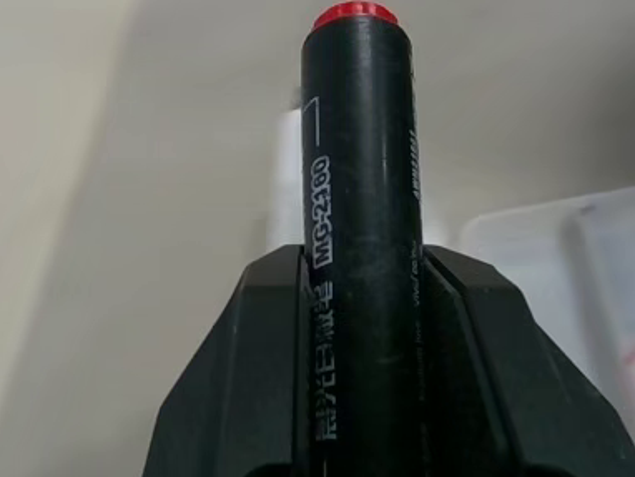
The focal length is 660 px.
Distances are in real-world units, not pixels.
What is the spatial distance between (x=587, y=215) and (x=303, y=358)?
0.238 metres

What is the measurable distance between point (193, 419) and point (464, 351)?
29 millimetres

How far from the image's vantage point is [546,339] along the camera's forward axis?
0.073 metres

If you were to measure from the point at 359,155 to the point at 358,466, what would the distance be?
0.042m

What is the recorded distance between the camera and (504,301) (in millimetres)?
76

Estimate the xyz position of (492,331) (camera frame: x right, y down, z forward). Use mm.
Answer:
(19, 10, 71)

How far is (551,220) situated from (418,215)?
0.206m

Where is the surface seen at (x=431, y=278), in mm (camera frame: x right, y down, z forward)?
(15, 5, 87)

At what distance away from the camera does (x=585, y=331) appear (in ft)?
0.804

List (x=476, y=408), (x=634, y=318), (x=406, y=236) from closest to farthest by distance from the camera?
1. (x=476, y=408)
2. (x=406, y=236)
3. (x=634, y=318)

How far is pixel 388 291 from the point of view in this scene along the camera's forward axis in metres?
0.086

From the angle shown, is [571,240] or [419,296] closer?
[419,296]

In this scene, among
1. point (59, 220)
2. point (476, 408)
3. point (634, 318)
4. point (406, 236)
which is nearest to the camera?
point (476, 408)

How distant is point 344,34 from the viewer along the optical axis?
0.336 ft

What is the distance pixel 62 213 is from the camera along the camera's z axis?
1.419 feet

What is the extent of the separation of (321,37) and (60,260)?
1.137ft

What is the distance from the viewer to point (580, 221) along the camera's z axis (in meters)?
0.276

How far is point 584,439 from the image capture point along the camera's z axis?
0.061 meters

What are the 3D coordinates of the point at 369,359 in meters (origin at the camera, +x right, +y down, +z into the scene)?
(0.006, 0.015, 0.082)

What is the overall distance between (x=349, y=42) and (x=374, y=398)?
0.179 ft

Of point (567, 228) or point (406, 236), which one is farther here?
point (567, 228)

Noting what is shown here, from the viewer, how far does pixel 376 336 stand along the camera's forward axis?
83mm
